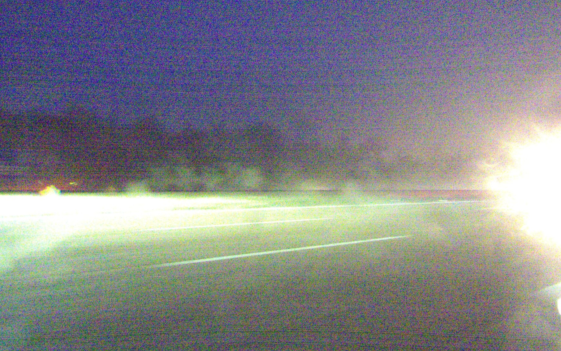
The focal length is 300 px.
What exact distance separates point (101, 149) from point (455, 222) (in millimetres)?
37540

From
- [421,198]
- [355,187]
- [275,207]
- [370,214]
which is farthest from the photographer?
[421,198]

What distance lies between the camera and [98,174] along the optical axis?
35.6 metres

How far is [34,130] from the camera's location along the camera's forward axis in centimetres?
2064

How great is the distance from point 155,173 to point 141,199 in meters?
28.4

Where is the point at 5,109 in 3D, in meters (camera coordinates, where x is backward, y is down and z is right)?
(-19.81, -4.14, -18.00)

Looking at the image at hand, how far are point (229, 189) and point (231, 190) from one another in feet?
10.0

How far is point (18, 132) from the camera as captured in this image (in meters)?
20.2

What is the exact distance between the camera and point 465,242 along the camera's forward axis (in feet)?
24.7

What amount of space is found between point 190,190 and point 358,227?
26.5 feet

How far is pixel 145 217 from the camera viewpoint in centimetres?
1052

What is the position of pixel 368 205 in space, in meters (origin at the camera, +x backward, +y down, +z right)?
(-16.66, 1.60, 4.78)

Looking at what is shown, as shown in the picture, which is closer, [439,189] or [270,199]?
[270,199]

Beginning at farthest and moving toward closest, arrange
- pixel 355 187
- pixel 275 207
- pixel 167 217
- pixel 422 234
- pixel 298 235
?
pixel 355 187
pixel 275 207
pixel 167 217
pixel 422 234
pixel 298 235

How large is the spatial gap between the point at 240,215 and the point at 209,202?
335cm

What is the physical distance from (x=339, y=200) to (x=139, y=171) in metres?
28.3

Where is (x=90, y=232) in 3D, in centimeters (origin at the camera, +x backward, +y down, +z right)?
(-774, 140, -486)

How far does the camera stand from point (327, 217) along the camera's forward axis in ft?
38.2

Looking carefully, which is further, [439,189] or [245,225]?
[439,189]

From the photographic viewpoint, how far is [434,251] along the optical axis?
6.41 metres

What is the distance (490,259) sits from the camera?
232 inches

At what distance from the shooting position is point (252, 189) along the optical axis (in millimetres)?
15634

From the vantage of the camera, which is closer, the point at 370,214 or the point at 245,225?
the point at 245,225
